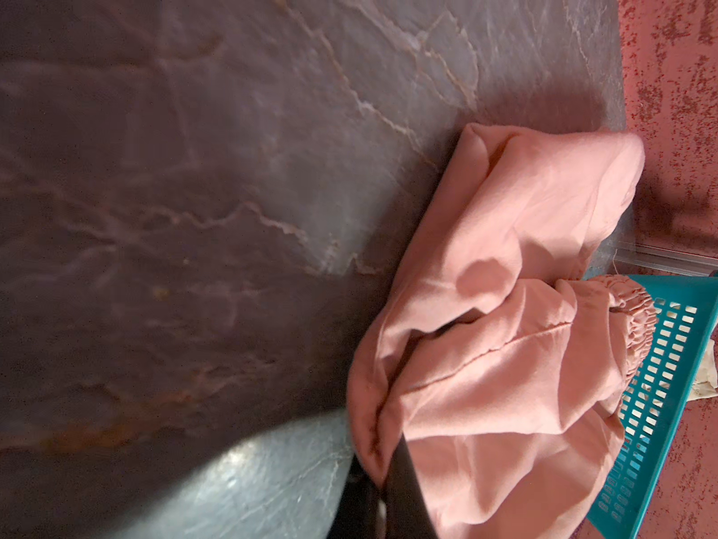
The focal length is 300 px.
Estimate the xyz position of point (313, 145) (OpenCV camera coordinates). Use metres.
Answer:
(-0.011, -0.029, 0.075)

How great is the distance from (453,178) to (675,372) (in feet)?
1.331

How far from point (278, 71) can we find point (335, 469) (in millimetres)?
118

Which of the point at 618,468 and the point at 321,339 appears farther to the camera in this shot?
the point at 618,468

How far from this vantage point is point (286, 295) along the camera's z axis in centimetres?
8.1

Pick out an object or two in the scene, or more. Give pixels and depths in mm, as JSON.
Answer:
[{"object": "teal basket", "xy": [660, 373], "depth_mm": 324}]

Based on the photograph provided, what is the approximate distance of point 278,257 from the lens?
7.6cm

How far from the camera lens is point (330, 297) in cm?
9.1

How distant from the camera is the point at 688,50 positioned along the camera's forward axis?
22.1 centimetres

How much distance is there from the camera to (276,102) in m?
0.067

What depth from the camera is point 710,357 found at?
0.444m

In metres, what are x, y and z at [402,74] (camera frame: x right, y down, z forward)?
(0.013, -0.053, 0.087)

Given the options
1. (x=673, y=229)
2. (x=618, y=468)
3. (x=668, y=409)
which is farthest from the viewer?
(x=673, y=229)

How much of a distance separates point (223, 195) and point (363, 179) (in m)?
0.038

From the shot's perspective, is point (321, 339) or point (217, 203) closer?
point (217, 203)

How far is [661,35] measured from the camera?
220mm

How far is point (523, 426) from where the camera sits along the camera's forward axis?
0.119m

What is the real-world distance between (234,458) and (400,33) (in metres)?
0.117
